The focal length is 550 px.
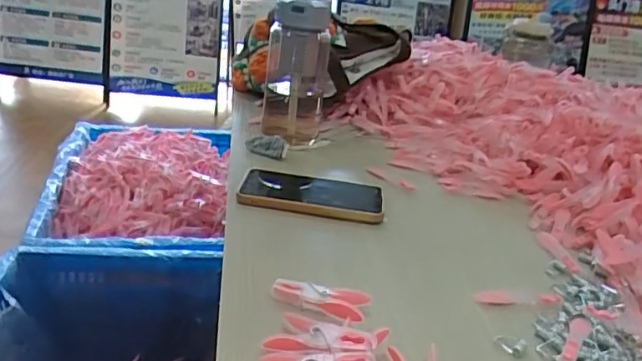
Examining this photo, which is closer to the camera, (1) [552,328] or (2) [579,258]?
(1) [552,328]

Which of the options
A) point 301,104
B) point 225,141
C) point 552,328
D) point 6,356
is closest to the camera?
point 552,328

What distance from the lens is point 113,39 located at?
2.69 metres

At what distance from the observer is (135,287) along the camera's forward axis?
3.487ft

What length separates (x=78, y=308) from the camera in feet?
3.47

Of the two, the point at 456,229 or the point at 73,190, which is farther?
the point at 73,190

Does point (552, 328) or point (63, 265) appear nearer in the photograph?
point (552, 328)

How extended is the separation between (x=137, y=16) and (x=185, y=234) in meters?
1.88

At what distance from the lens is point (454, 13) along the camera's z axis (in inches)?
102.45

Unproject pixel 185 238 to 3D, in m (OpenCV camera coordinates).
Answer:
(-0.273, 0.117, 1.107)

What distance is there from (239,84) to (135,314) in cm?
51.1

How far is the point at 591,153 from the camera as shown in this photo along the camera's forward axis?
0.70 meters

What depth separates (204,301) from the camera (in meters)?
1.08

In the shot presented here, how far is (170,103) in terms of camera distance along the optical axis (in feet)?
9.20

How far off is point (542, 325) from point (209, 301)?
0.75 meters

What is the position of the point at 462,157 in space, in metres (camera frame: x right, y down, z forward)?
(0.188, -0.031, 0.728)

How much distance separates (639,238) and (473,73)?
0.45 m

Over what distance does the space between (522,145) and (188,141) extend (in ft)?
3.16

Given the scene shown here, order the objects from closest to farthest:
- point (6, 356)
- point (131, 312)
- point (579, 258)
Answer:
point (579, 258), point (6, 356), point (131, 312)

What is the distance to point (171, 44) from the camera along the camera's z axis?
2751 mm

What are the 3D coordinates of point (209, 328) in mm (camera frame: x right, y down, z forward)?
(-223, 296, 1094)

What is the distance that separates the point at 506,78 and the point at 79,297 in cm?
88.0

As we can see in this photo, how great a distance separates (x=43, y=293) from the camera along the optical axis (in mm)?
1040
